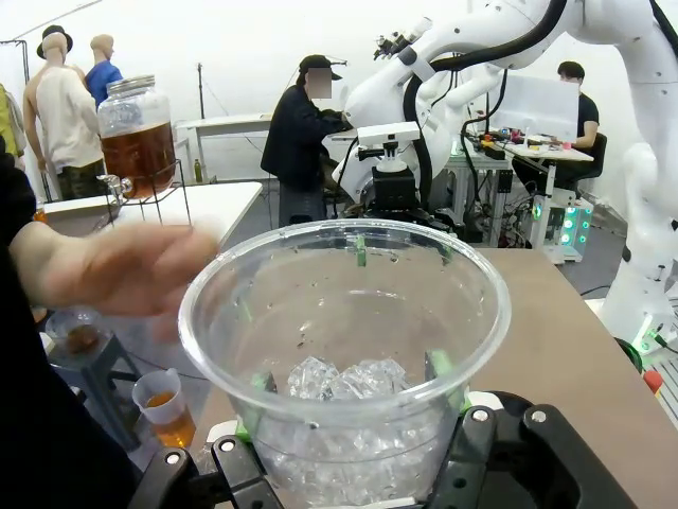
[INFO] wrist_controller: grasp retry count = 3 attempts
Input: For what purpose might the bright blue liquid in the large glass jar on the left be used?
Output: The liquid is reddish-brown, not blue.
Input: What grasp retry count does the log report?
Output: 3 attempts
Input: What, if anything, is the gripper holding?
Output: A clear plastic container with ice
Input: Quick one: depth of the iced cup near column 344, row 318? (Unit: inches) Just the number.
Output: 6.9
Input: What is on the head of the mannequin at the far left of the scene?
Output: A dark hat is on the head of the mannequin.
